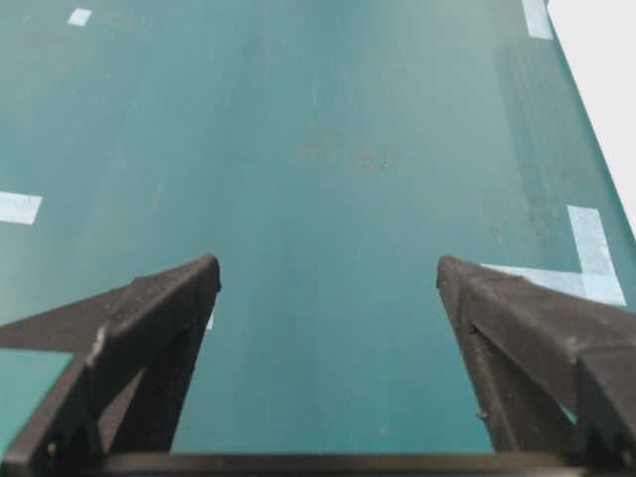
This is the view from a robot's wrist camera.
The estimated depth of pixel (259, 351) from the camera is 28.1 cm.
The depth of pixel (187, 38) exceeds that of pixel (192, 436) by 16.3 cm.
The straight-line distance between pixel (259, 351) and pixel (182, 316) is 15.7 cm.
